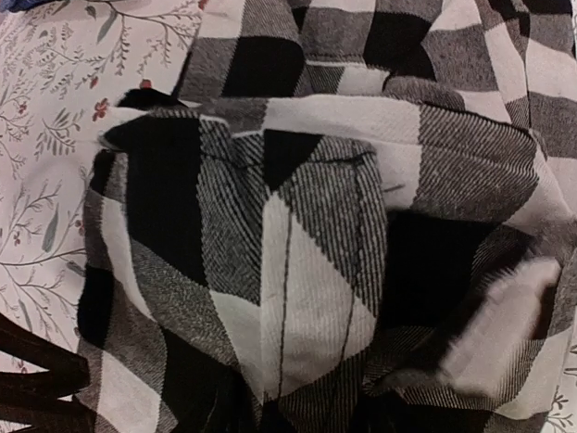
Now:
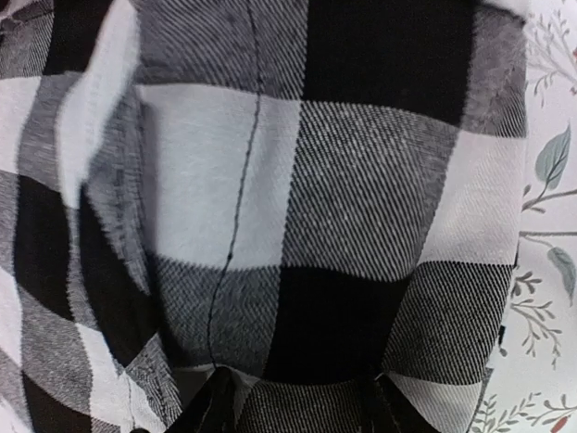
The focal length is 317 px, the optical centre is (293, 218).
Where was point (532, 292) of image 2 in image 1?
[559, 408]
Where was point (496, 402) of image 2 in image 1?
out of view
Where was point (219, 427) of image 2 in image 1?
on the gripper
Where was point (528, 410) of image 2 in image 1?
out of view
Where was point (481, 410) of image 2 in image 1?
out of view
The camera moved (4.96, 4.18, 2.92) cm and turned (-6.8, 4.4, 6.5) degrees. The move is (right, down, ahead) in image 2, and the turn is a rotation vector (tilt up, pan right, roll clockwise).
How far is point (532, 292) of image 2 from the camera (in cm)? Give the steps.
Match in image 1: (559, 408)
Lens distortion: too large to triangulate
Estimated depth ~ 9.4 cm
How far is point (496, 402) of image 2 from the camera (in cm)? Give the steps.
Match in image 1: out of view, so can't triangulate
Estimated depth ~ 9.4 cm
